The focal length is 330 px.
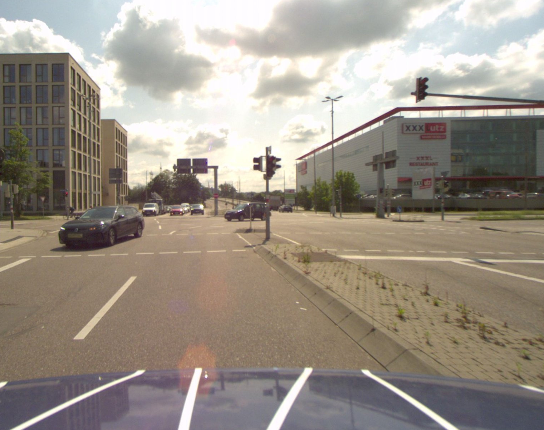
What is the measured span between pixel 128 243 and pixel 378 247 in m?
9.46

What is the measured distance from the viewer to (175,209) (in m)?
42.4

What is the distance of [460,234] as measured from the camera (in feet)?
60.5

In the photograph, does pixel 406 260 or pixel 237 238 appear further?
pixel 237 238

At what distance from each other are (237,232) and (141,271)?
8.29 meters

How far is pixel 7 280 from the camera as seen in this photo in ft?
20.5

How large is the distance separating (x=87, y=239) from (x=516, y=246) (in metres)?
15.2

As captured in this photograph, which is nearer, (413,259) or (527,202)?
(413,259)

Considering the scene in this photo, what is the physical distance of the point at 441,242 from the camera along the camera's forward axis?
14.7 meters

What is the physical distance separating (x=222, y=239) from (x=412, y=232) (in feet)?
33.8

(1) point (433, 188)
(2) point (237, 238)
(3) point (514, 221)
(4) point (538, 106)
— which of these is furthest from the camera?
(1) point (433, 188)

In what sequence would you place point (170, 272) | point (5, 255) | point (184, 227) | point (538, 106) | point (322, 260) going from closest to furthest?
1. point (170, 272)
2. point (322, 260)
3. point (5, 255)
4. point (538, 106)
5. point (184, 227)

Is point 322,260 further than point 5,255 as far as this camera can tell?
No

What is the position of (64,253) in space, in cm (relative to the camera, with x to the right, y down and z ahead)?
(-709, 133, 984)

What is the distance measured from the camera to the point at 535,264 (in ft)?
34.8

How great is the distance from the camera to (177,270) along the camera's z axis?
7569 millimetres

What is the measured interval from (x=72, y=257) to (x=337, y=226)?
16.0 m

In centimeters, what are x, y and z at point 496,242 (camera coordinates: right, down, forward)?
(871, 105, 1568)

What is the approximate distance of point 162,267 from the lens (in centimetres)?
794

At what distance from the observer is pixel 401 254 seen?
11073mm

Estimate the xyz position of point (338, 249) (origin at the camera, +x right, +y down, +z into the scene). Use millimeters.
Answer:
(2007, 1129, 11565)

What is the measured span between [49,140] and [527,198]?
68.1 meters

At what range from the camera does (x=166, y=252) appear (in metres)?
10.2
